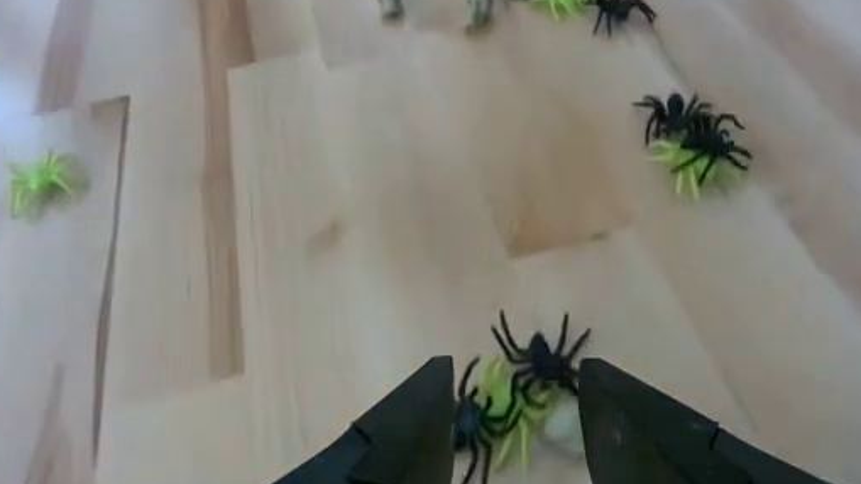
### If you were aiming the camera, would you swing it left or right to put the green spider at pixel [41, 181] dead centre? Return JSON.
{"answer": "left"}

### To close the gap between the green spider at pixel [41, 181] and the small black spider at pixel [481, 427] by moving only the green spider at pixel [41, 181], which way should the arm slide it in the image, left or right? Return JSON.
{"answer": "right"}

### If a scanner read this picture from top to bottom, which of the green spider at pixel [41, 181] or the small black spider at pixel [481, 427] would get scanned first? Return JSON.
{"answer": "the green spider"}

